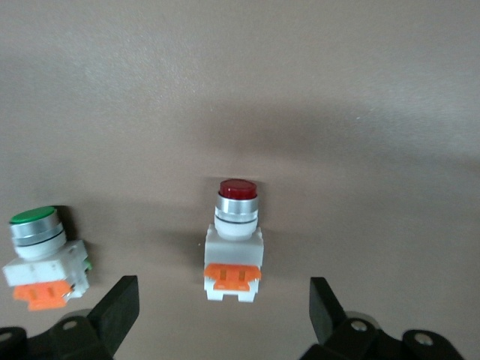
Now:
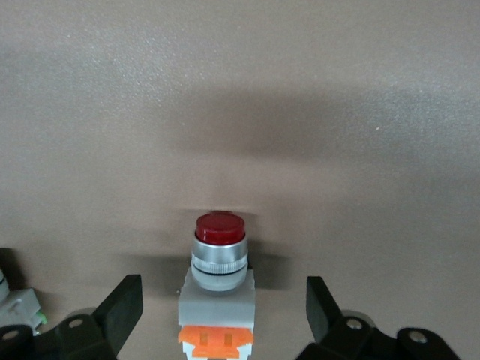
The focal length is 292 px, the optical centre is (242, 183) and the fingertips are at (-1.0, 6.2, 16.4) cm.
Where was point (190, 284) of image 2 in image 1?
[213, 230]
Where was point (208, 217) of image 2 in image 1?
[228, 181]
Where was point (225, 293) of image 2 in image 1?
[240, 238]
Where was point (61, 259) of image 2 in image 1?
[106, 220]
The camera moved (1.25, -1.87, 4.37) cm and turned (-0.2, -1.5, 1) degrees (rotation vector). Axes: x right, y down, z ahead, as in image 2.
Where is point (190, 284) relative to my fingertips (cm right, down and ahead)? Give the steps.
In image 1: (213, 230)
Lens distortion: small
With the camera's turn undone = (213, 230) rotated by (0.2, 1.5, -1) degrees = (222, 229)
Shift in y = 229 - 284 = -55 px
Pixels from centre = 229 - 183 = 46 px
Depth = (focal length × move down - pixels from centre × move ahead) / shift = (292 × (-1.87) - 46 × 4.37) / (-55) = (-546.04 - 201.02) / (-55) = -747.06 / (-55) = 13.6 cm
Right of the camera = (x - centre x) × depth / focal length = (190 - 242) × 13.6 / 292 = -2.4 cm
Down from the camera = (y - centre y) × depth / focal length = (284 - 183) × 13.6 / 292 = 4.7 cm
Offset = (right, down, depth) - fingertips = (-2.4, 4.7, 13.6) - (-1.0, 6.2, 16.4) = (-1.4, -1.5, -2.8) cm
Would the fingertips close on that exact spot? maybe
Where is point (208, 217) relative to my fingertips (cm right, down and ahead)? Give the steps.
In image 1: (228, 181)
Lens distortion: small
With the camera's turn undone = (228, 181) rotated by (0.2, 1.5, -1) degrees = (236, 180)
Shift in y = 180 - 217 = -37 px
Pixels from centre = 180 - 183 = -3 px
Depth = (focal length × move down - pixels from centre × move ahead) / shift = (292 × (-1.87) - (-3) × 4.37) / (-37) = (-546.04 - (-13.11)) / (-37) = -532.93 / (-37) = 14.4 cm
Right of the camera = (x - centre x) × depth / focal length = (208 - 242) × 14.4 / 292 = -1.7 cm
Down from the camera = (y - centre y) × depth / focal length = (217 - 183) × 14.4 / 292 = 1.7 cm
Offset = (right, down, depth) - fingertips = (-1.7, 1.7, 14.4) - (-1.0, 6.2, 16.4) = (-0.7, -4.5, -2.0) cm
Would the fingertips close on that exact spot? no
